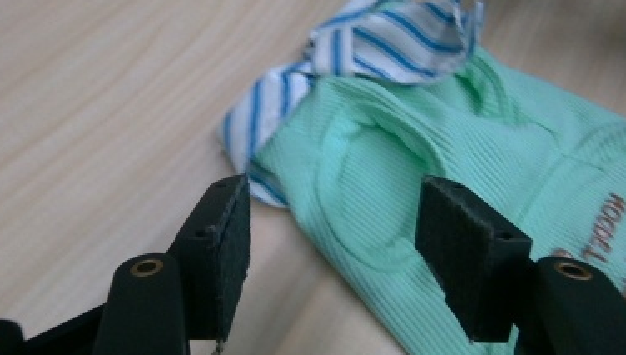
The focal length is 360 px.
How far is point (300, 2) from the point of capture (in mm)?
226

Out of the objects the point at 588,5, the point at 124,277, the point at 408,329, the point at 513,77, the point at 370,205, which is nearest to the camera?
the point at 124,277

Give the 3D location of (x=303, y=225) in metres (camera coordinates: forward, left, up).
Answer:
(0.156, 0.004, -0.021)

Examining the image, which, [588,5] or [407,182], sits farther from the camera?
[588,5]

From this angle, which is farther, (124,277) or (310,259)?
(310,259)

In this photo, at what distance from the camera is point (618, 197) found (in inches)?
7.47

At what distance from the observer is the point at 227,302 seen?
7.3 cm

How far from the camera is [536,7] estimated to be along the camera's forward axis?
25.0cm

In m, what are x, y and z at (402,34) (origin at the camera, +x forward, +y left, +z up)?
(0.164, -0.040, 0.065)

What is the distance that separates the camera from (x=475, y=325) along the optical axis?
0.239 ft

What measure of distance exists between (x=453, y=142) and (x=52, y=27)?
223 millimetres

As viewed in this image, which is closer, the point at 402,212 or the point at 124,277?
the point at 124,277

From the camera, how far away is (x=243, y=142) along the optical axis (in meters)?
0.161

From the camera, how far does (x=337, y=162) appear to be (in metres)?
0.170

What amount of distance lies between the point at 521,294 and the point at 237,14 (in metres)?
0.208

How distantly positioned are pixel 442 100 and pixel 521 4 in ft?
0.455

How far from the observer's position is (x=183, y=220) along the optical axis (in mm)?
159

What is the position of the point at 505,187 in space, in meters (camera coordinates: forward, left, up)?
(0.172, -0.090, -0.005)

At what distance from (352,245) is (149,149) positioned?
0.349 feet

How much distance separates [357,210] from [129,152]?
11.2 cm

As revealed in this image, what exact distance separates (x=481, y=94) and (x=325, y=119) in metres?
0.087

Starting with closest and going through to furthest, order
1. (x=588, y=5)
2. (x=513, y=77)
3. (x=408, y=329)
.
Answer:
(x=408, y=329), (x=513, y=77), (x=588, y=5)

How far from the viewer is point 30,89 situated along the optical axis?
17.9cm
